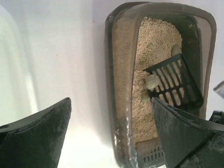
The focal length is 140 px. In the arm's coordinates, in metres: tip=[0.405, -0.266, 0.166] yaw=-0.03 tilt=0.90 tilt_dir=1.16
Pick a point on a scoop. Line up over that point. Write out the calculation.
Scoop: at (174, 84)
Going straight down, the gripper lands at: (80, 89)
Gap right in the picture ≈ 0.183 m
Gap up in the picture ≈ 0.009 m
Picture right, in the arm's axes = (cos(yaw), sin(yaw)) = (cos(-0.03), sin(-0.03)) = (1.000, -0.030)
Picture up, in the arm's axes = (-sin(yaw), cos(yaw)) = (0.030, 1.000)
Move = gap right × picture right + gap up × picture up = 0.183 × (1.000, -0.030) + 0.009 × (0.030, 1.000) = (0.183, 0.004) m
Target = tip + move = (0.405, -0.266) + (0.183, 0.004) = (0.588, -0.262) m
Length of the move = √(0.183² + 0.004²) = 0.183 m
Lined up before the move (within 0.02 m)? 0.183 ≥ 0.02, so no
